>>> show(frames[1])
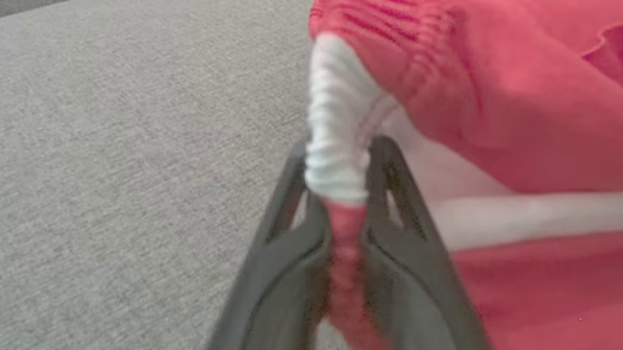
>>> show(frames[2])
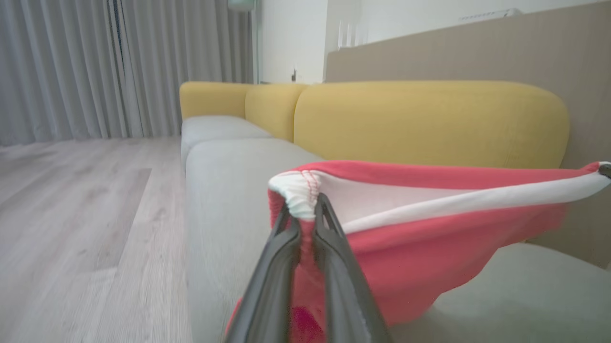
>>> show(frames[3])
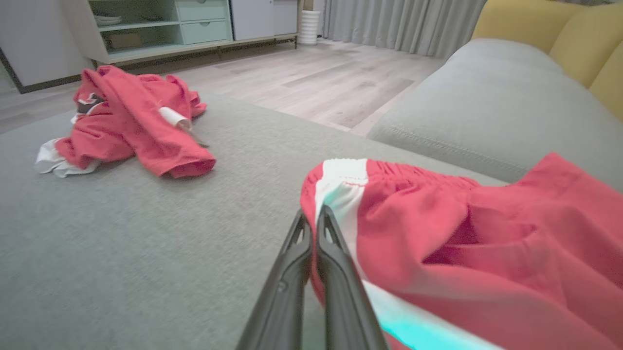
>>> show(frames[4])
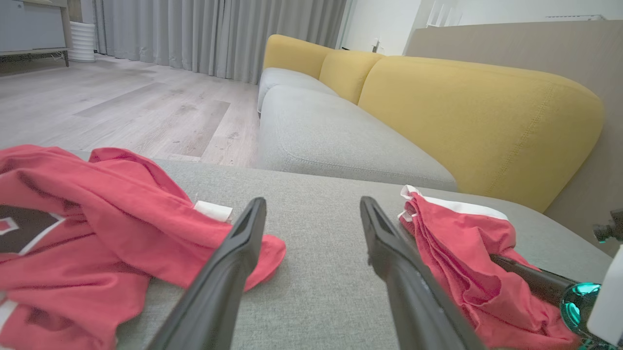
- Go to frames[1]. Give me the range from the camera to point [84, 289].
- ~17 centimetres.
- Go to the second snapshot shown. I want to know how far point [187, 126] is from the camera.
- ~178 centimetres.
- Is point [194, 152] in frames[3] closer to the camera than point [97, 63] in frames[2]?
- Yes.
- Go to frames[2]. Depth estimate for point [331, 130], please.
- ~106 centimetres.
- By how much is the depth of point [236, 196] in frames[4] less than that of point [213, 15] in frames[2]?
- 244 centimetres.
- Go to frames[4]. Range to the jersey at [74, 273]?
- ~12 centimetres.
